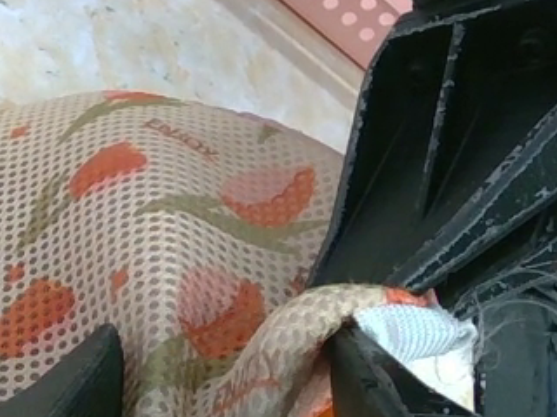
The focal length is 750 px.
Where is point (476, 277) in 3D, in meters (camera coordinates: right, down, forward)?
(0.040, 0.014, 0.154)

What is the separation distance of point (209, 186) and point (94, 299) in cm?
4.1

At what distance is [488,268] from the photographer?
15.4cm

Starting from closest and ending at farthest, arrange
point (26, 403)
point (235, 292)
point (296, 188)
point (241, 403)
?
point (26, 403) < point (241, 403) < point (235, 292) < point (296, 188)

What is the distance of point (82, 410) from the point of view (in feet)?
0.343

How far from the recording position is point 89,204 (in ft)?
0.572

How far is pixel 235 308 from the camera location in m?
0.157

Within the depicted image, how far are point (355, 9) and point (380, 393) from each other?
36.9 centimetres

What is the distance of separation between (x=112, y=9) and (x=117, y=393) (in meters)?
0.266

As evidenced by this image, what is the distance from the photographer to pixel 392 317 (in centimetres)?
14.7

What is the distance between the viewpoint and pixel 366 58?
1.544ft

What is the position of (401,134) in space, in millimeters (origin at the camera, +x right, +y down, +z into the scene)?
(29, -17, 183)

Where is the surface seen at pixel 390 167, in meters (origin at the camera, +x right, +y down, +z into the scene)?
(0.026, -0.009, 0.177)

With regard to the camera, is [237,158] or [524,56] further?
[237,158]

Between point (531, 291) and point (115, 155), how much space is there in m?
0.370

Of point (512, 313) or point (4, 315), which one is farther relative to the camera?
point (512, 313)

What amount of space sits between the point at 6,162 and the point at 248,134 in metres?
0.065

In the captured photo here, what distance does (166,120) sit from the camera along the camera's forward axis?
202 mm

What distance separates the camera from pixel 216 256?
6.43 inches

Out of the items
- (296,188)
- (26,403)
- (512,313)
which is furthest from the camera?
(512,313)

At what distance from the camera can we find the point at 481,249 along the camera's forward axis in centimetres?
15.2

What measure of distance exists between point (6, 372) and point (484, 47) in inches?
4.93

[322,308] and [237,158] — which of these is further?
[237,158]
